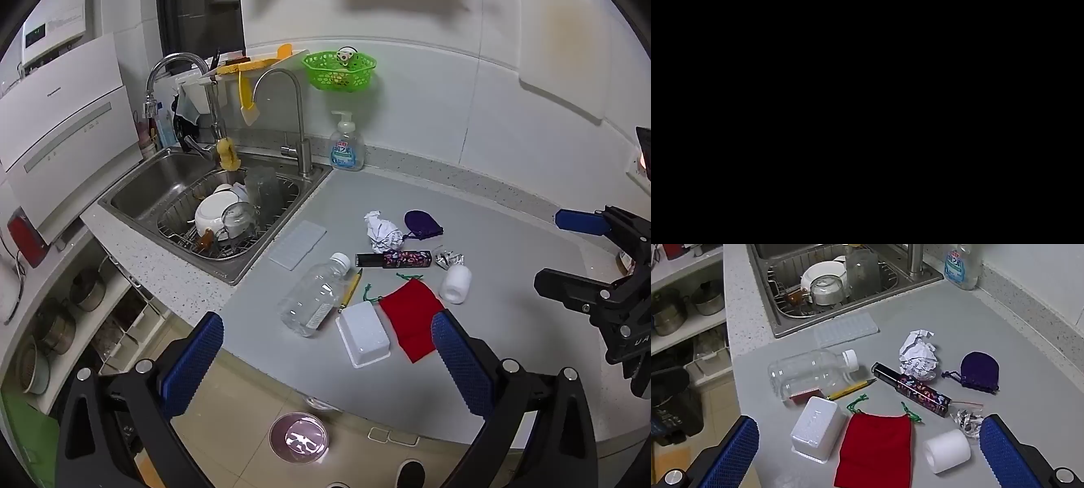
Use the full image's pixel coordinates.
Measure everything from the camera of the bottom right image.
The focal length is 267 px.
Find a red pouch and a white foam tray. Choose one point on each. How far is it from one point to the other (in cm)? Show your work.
Red pouch: at (876, 455), depth ~ 30.0 cm
White foam tray: at (817, 429), depth ~ 30.6 cm
Difference in the image plane ~ 7.7 cm
Depth difference = 30.6 - 30.0 = 0.6 cm
Distance = sqrt(difference in the image plane**2 + depth difference**2) = sqrt(7.7**2 + 0.6**2) = 7.7 cm
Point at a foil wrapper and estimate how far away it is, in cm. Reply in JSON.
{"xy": [969, 420], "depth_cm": 32.6}
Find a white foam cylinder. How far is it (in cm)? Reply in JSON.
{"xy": [948, 450], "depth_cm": 27.4}
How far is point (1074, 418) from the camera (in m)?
0.316
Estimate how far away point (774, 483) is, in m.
0.289
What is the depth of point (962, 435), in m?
0.283
